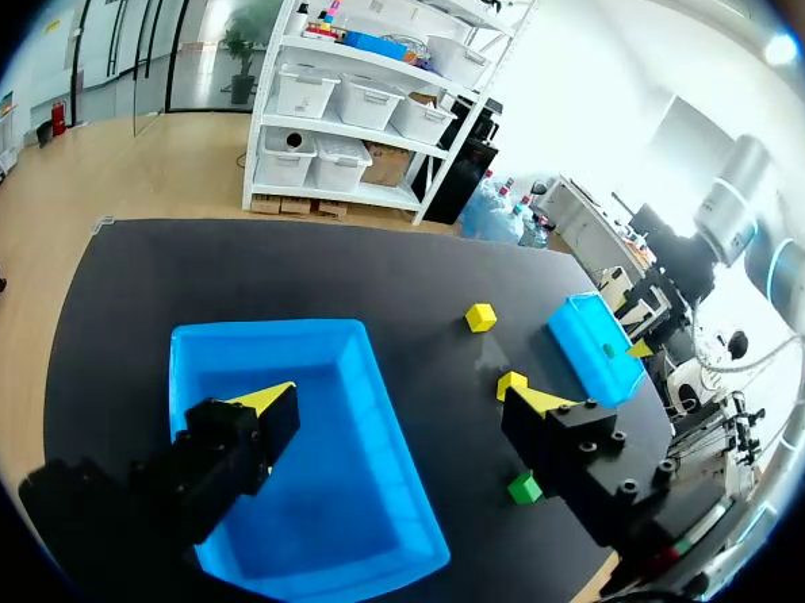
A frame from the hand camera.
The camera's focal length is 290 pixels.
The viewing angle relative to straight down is 45 deg.
